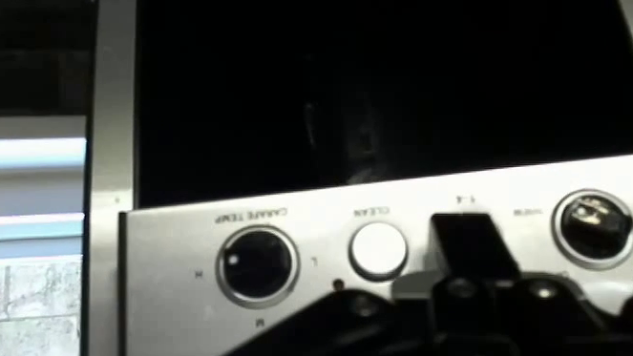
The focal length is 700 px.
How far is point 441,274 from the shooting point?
0.142m

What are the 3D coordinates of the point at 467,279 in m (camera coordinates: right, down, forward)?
(0.029, 0.019, 0.132)

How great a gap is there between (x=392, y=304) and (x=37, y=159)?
422mm

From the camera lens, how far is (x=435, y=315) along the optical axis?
0.119 metres

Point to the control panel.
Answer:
[192, 327]

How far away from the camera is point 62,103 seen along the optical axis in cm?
49.8

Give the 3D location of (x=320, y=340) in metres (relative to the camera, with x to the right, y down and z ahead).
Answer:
(0.001, 0.026, 0.111)

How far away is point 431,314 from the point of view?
121 millimetres

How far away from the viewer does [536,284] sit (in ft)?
0.419

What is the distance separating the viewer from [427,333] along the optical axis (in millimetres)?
119

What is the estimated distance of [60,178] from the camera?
505mm

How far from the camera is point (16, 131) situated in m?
0.462

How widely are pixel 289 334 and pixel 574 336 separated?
0.146ft
